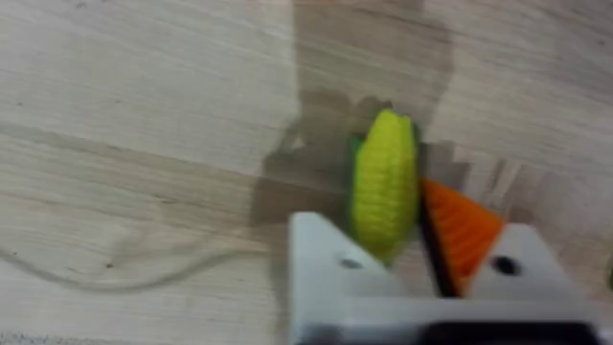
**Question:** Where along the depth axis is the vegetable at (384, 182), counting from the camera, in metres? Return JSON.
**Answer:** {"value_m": 0.178}

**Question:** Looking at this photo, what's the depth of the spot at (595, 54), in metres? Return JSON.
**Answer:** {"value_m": 0.183}

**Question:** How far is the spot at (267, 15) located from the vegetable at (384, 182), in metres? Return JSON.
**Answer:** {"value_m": 0.096}

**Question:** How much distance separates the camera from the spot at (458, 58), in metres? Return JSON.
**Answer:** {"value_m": 0.173}

